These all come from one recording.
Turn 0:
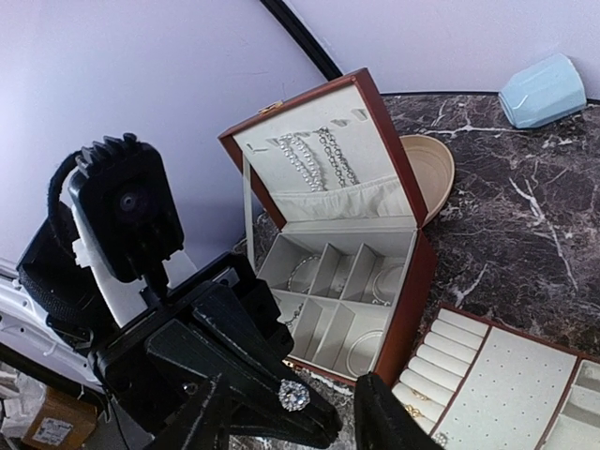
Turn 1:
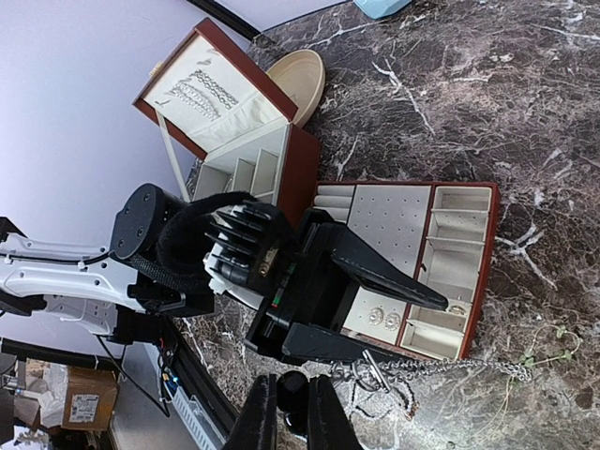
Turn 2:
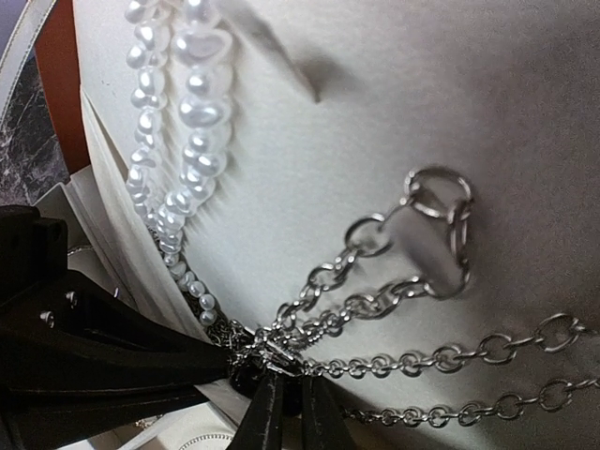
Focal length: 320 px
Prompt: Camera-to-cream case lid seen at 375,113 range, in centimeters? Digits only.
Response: 4.2

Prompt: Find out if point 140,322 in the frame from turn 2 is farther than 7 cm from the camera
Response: yes

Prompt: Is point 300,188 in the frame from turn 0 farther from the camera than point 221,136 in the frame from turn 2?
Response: yes

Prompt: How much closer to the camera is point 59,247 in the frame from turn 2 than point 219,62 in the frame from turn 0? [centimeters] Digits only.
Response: 50.3

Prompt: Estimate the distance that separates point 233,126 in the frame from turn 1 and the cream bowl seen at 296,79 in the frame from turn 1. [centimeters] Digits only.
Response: 15.4

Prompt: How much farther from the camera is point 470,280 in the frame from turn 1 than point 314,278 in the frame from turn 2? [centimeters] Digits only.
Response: 16.9

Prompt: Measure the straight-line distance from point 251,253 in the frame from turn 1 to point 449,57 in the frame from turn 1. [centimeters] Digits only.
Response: 35.1

